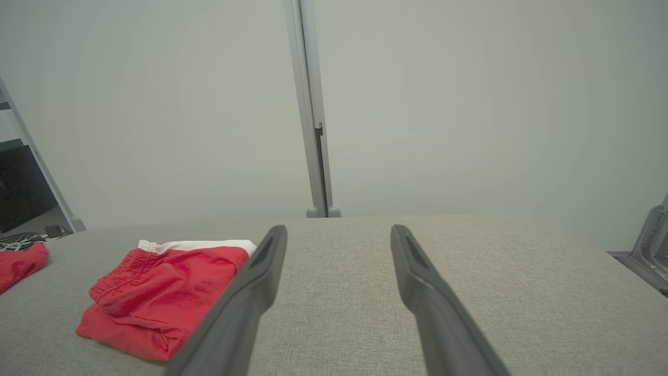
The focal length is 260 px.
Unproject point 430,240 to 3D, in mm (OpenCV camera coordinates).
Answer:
(151, 50, 401)

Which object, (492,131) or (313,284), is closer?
(313,284)

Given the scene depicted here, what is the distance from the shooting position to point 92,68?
73.4cm

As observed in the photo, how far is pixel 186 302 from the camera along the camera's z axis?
0.267 m

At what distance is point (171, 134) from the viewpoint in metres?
0.800

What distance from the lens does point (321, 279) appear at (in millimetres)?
331

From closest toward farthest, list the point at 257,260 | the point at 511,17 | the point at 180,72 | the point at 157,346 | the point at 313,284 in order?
the point at 257,260, the point at 157,346, the point at 313,284, the point at 511,17, the point at 180,72

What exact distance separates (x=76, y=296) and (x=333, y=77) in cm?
67.8

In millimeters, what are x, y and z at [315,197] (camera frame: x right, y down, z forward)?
(-60, -36, 843)

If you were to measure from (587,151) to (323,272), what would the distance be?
31.70 inches

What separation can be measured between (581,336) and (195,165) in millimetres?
951

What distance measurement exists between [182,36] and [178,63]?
7.2 cm

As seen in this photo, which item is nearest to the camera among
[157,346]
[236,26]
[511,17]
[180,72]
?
[157,346]

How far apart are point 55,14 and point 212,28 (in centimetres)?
48.7

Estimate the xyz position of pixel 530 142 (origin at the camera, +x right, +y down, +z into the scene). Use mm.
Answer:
(530, -178, 679)

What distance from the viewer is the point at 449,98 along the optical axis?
661 millimetres

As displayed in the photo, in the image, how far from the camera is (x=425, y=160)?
2.420 feet

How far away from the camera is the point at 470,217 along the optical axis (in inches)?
18.44

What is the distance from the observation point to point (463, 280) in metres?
0.313

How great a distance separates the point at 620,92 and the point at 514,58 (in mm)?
284

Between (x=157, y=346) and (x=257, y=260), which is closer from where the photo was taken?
(x=257, y=260)

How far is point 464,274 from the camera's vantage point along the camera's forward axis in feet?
1.056

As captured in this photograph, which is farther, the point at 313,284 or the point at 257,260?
the point at 313,284
